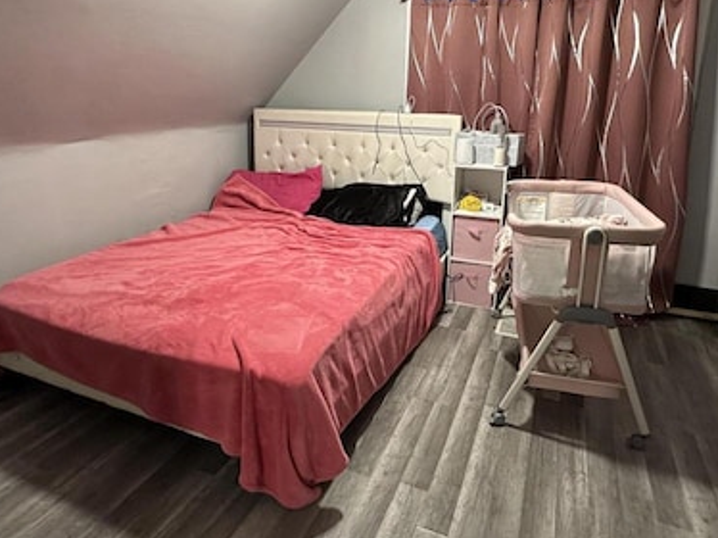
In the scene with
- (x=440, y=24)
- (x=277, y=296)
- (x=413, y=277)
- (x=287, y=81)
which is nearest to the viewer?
(x=277, y=296)

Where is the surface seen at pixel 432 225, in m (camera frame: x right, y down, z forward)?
(0.47, -0.30, 3.13)

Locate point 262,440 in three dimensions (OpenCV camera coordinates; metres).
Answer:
(-0.32, 0.54, 1.69)

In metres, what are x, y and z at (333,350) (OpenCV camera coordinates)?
(-0.09, 0.27, 1.79)

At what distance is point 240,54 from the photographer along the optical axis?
305 cm

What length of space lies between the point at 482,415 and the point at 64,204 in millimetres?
2347

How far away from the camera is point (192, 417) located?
1764 millimetres

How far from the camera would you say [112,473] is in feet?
6.32

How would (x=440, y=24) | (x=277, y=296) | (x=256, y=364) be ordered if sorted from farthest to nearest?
(x=440, y=24) > (x=277, y=296) > (x=256, y=364)

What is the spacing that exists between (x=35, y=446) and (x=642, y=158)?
136 inches

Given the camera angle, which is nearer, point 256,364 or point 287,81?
point 256,364

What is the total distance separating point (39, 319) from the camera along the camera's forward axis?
1.98 m

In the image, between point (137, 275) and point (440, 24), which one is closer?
point (137, 275)

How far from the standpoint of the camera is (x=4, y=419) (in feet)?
7.22

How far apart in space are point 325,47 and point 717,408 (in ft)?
10.6

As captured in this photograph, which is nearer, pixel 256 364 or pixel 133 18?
pixel 256 364

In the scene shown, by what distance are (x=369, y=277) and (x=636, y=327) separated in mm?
1877

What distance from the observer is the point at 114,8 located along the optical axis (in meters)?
2.05

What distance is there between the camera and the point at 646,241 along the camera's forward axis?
5.73ft

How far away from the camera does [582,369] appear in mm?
2202

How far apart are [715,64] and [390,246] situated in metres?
2.21

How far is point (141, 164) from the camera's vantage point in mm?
2982

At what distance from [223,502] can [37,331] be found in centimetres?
101
